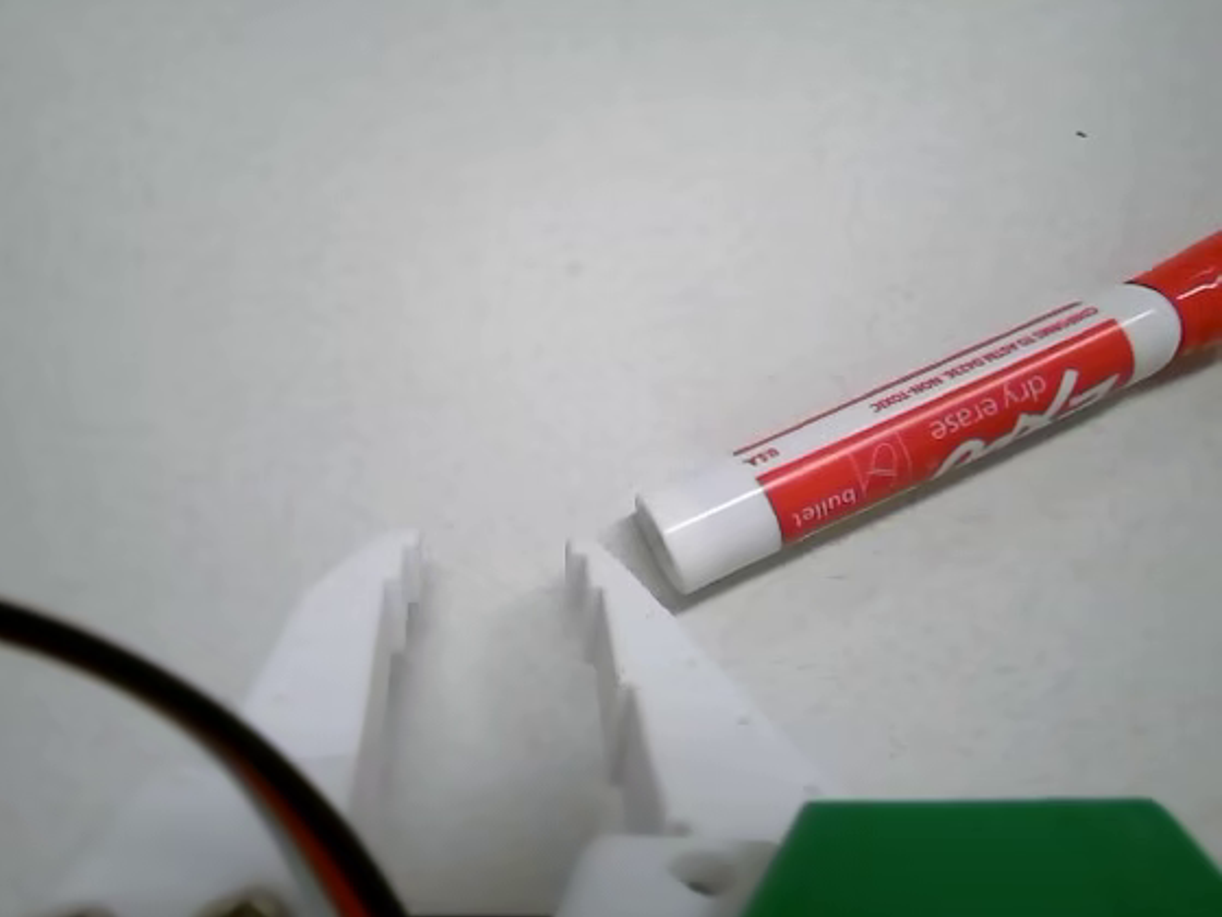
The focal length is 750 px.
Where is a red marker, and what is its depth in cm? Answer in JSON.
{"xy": [930, 433], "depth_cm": 12.2}
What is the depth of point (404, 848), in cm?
13.0
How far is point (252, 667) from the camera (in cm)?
13.5
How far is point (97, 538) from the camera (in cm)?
13.9
